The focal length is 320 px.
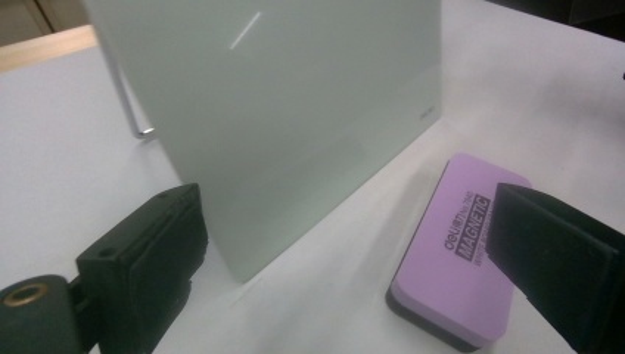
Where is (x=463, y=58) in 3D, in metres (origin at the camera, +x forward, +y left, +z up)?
(0.347, -0.165, 0.130)

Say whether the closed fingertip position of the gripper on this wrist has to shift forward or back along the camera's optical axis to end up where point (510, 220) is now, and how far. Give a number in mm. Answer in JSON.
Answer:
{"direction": "back", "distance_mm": 31}

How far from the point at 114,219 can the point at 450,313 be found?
0.192m

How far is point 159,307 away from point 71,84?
0.976ft

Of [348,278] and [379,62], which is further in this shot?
[379,62]

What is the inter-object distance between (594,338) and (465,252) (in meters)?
0.103

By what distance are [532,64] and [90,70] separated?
17.81 inches

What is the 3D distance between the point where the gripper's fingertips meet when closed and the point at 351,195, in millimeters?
103

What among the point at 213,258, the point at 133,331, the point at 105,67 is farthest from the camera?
the point at 105,67

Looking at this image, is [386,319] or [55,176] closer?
[386,319]

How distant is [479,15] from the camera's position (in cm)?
42.6

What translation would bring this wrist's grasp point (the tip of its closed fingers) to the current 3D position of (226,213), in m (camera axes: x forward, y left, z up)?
(0.037, 0.050, -0.009)

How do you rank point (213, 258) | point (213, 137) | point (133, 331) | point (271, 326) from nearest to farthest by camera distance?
point (133, 331), point (213, 137), point (271, 326), point (213, 258)

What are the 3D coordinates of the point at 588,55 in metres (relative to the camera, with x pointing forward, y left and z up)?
(0.371, -0.323, 0.142)

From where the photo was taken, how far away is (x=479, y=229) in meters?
0.171

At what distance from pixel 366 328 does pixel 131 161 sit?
0.616 ft

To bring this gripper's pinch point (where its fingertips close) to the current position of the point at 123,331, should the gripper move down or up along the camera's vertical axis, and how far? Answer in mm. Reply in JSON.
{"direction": "down", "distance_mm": 22}

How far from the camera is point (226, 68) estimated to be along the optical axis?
131 mm

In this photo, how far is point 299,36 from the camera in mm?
152

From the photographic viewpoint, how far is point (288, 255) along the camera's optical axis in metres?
0.184

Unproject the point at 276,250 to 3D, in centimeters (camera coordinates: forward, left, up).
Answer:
(18.0, 2.0, -4.1)

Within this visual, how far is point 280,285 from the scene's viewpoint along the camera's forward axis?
173 millimetres

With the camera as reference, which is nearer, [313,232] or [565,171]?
[313,232]

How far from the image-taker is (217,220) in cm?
14.8

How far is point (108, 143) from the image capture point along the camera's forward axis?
0.768ft

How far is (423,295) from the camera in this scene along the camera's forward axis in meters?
0.145

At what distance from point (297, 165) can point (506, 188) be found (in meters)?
0.108
